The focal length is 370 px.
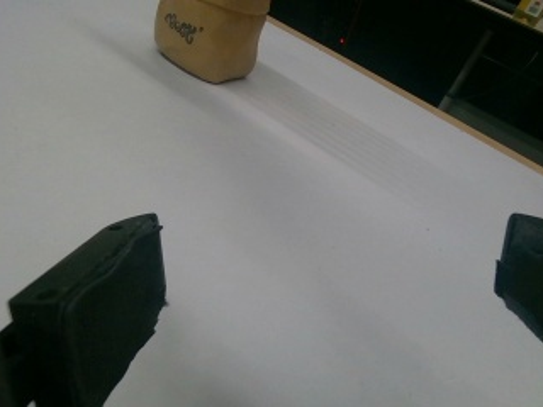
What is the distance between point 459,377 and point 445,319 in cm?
3.0

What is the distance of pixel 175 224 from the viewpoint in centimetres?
17.8

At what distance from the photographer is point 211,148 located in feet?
0.764

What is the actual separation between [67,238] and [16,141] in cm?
7.1

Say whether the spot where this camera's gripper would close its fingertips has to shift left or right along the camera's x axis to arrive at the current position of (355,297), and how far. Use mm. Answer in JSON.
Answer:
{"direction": "right", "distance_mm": 23}

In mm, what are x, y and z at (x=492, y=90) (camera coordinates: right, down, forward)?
(927, -472, 1469)

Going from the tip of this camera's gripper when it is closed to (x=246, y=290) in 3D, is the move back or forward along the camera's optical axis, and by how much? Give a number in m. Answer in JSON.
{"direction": "forward", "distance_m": 0.049}

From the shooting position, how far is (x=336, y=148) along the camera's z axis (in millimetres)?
279

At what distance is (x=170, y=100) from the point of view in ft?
0.863

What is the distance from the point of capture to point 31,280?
5.48 inches

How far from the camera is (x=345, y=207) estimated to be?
0.224 meters

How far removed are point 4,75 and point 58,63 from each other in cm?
3.8

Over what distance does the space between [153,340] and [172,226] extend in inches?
2.27

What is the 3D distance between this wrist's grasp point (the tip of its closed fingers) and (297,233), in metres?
0.085

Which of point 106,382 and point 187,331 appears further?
point 187,331

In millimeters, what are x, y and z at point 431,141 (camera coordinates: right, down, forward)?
(155, -60, 344)

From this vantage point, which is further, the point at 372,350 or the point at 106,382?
the point at 372,350

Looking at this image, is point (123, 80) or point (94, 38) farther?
point (94, 38)

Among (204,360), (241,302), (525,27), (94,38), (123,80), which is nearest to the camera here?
(204,360)

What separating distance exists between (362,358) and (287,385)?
35 millimetres

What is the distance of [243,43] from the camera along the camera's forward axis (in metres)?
0.289

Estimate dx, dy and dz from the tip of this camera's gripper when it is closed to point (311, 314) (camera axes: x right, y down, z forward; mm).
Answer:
(0, 40, 48)

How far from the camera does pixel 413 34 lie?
5.180 feet

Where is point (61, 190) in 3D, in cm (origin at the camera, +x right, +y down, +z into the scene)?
(-9.6, -0.6, 17.5)

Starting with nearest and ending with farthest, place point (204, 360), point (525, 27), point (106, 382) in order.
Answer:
point (106, 382) → point (204, 360) → point (525, 27)

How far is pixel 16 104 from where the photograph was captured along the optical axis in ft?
0.701

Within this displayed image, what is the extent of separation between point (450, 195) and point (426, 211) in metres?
0.040
